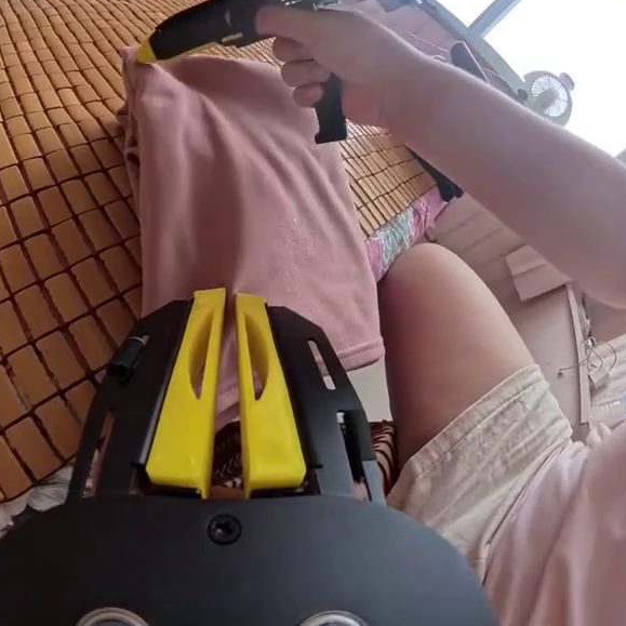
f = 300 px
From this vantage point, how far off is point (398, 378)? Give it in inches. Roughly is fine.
17 in
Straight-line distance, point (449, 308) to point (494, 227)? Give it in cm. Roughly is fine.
162 cm
